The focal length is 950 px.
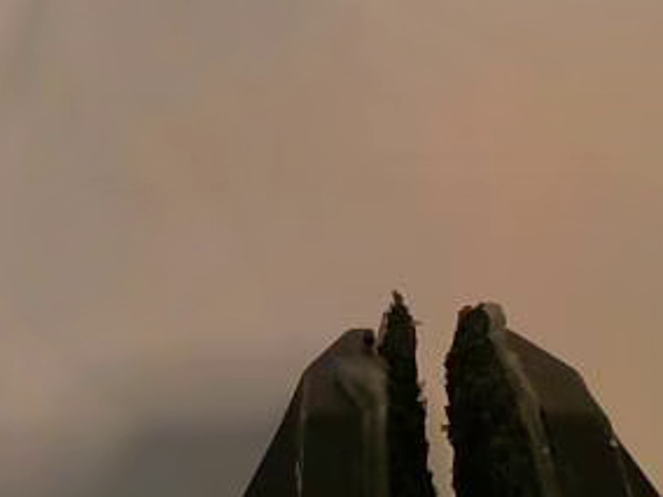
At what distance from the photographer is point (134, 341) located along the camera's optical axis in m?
0.181

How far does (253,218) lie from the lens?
0.183 meters

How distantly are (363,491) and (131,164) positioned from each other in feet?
0.428

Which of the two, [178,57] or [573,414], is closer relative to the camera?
[573,414]

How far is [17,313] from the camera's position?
7.48 inches

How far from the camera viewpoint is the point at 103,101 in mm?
202

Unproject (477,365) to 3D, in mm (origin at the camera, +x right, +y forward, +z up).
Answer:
(15, 96, -12)

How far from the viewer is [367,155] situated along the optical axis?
0.182 m

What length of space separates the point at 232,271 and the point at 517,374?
3.88 inches

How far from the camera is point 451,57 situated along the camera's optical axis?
0.186 metres

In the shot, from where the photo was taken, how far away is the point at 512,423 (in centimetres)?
8.4

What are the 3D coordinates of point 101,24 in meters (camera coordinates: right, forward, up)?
(-0.052, 0.212, 0.050)

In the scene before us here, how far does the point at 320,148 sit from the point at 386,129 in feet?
0.044

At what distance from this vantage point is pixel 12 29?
0.729ft

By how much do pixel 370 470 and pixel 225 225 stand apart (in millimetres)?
110

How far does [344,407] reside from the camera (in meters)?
0.086

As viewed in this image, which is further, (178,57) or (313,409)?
(178,57)

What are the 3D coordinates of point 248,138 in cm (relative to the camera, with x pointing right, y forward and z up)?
(-1.6, 18.9, 2.2)

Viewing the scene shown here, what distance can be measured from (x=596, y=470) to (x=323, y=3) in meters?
0.139

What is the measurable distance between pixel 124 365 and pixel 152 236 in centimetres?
2.6
